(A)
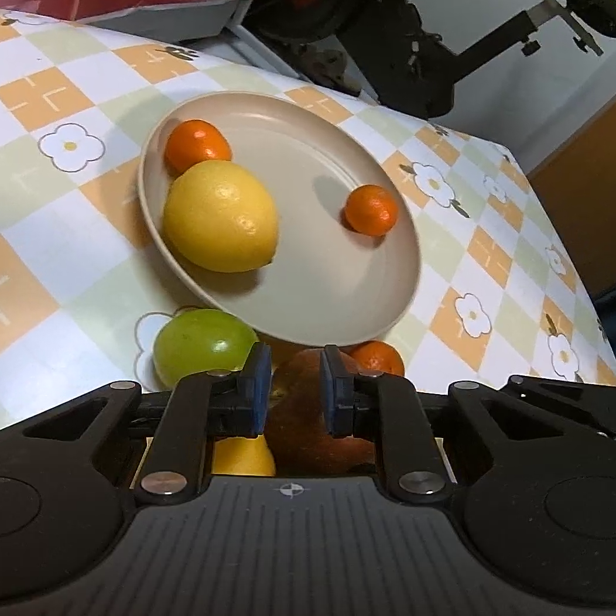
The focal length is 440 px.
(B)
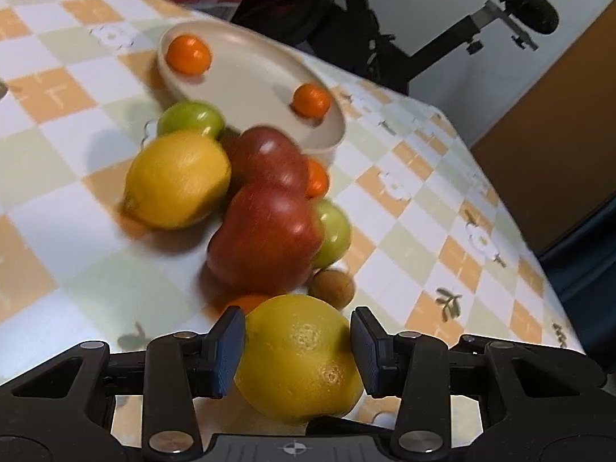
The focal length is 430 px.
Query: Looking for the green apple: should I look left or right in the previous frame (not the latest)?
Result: left
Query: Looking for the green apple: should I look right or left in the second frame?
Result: left
